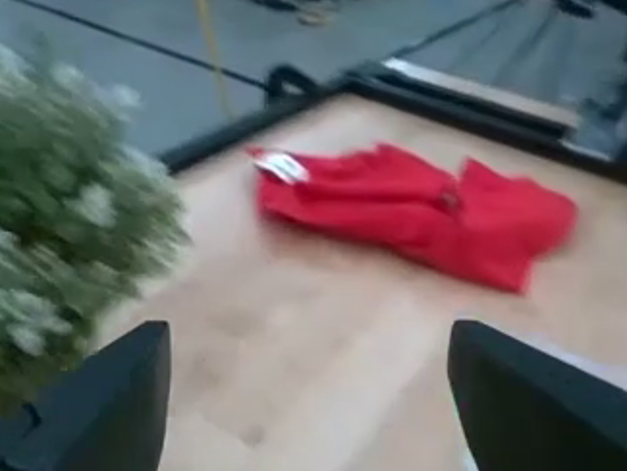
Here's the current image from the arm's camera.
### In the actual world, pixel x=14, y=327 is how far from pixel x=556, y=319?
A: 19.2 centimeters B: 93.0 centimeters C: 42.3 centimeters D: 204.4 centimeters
C

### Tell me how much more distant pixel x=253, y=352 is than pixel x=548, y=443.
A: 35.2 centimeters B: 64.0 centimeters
A

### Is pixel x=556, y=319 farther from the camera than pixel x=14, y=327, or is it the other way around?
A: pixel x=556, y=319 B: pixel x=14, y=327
A

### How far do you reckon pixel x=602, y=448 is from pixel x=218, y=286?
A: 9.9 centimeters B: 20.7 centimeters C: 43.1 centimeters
C

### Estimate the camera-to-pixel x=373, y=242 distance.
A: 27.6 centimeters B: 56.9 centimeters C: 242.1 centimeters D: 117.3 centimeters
B

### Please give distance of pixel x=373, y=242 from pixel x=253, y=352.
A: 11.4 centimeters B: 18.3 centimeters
B

